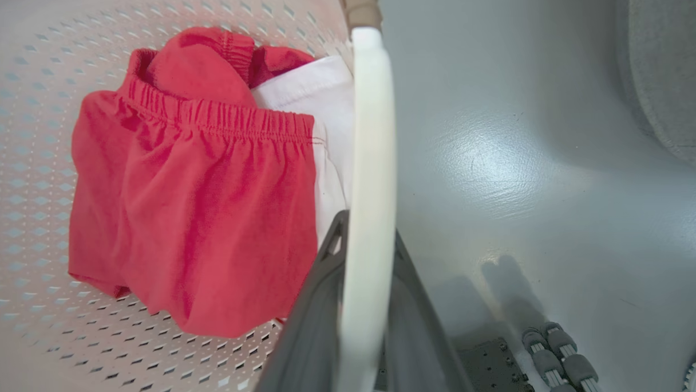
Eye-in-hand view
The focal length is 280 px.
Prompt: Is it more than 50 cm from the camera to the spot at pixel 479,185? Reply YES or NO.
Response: NO

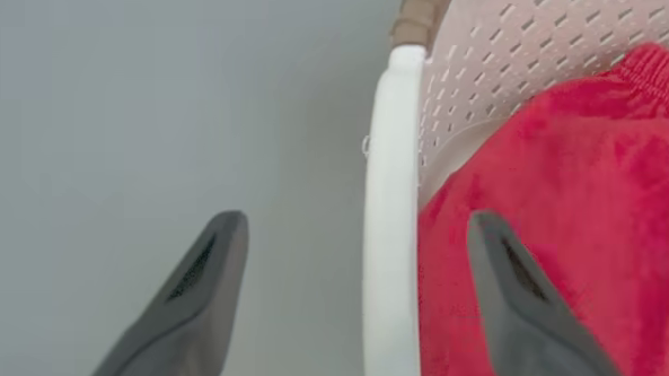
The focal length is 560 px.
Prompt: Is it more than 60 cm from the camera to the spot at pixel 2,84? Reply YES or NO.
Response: NO

